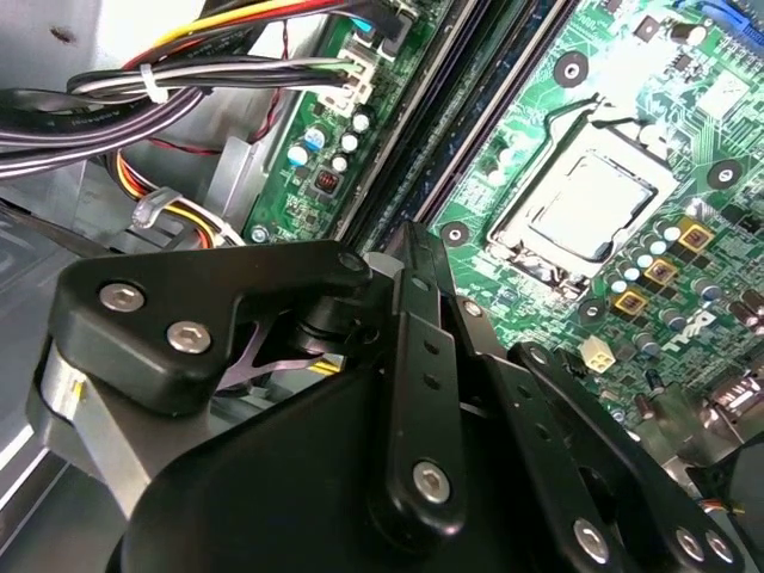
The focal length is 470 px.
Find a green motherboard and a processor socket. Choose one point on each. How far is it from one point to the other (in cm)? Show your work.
Green motherboard: pixel (601, 223), depth: about 19.0 cm
Processor socket: pixel (595, 184), depth: about 18.2 cm
Difference across the image: about 1.6 cm
Depth difference = 19.0 - 18.2 = 0.8 cm
Total distance = sqrt(difference across the image^2 + depth difference^2) = sqrt(1.6^2 + 0.8^2) = 1.8 cm
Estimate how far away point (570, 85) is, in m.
0.169
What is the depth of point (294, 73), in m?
0.136
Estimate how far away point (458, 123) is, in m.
0.172
